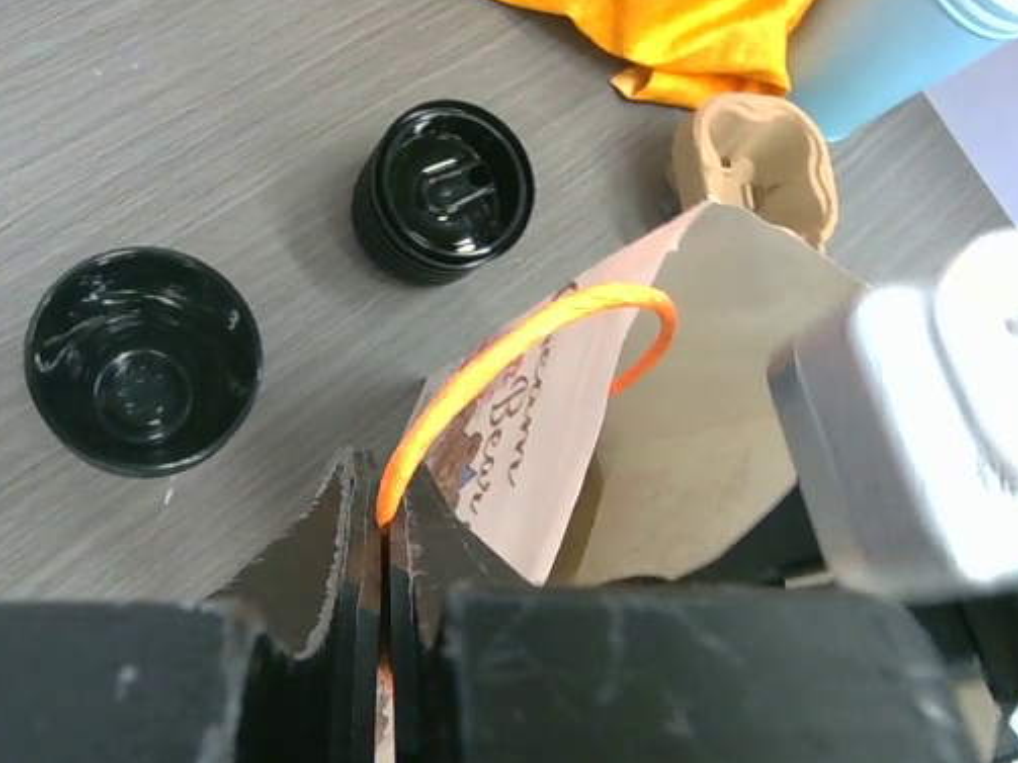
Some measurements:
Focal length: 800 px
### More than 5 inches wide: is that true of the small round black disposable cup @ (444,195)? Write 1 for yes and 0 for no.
0

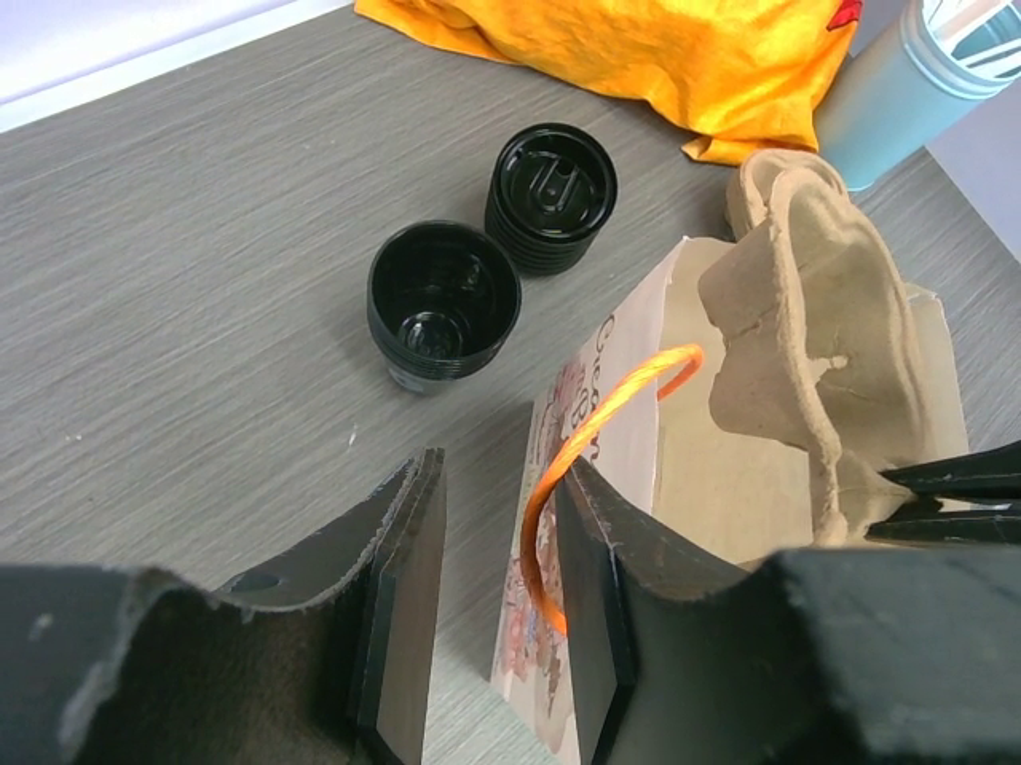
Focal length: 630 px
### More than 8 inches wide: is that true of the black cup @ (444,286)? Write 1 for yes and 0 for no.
0

